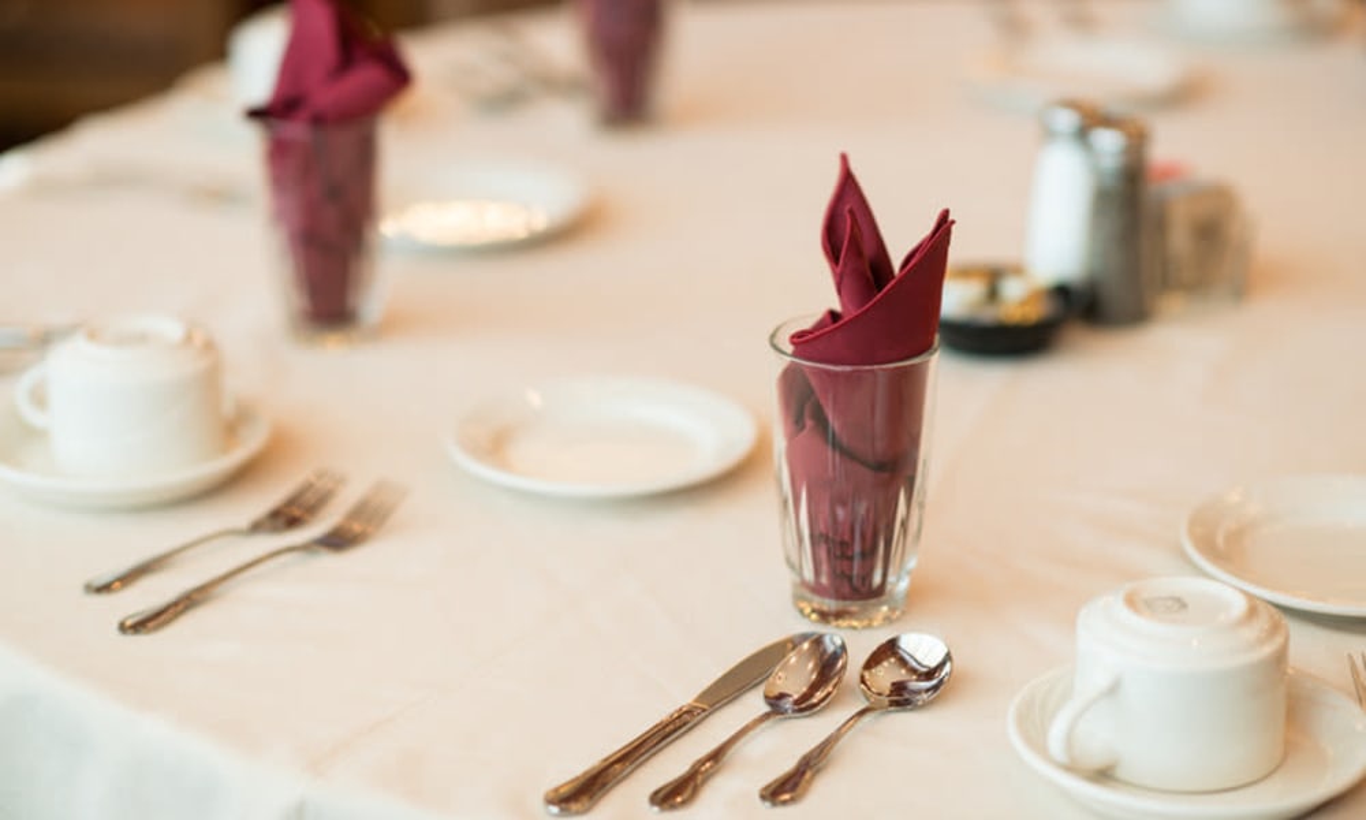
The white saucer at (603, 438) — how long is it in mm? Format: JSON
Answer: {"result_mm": 174}
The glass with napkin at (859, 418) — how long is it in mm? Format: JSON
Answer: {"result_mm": 216}
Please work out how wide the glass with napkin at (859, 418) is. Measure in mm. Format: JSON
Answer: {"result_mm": 69}
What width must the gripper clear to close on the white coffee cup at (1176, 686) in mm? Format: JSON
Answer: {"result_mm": 90}
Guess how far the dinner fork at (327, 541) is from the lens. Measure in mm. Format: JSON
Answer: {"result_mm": 1241}
